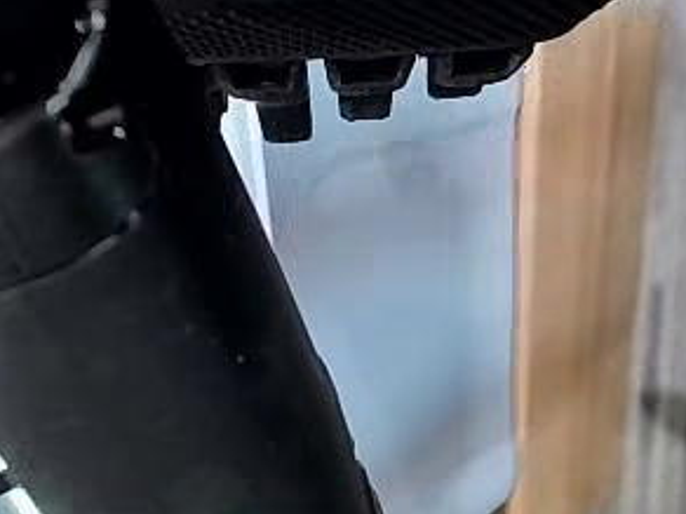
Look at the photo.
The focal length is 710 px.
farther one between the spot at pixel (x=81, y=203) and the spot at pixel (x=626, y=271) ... spot at pixel (x=626, y=271)
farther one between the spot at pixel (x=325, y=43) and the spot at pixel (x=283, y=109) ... spot at pixel (x=283, y=109)
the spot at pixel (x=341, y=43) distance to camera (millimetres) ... 81
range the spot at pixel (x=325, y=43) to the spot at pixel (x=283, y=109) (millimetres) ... 61
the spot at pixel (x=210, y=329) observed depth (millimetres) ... 69
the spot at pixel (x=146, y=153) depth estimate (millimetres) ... 63
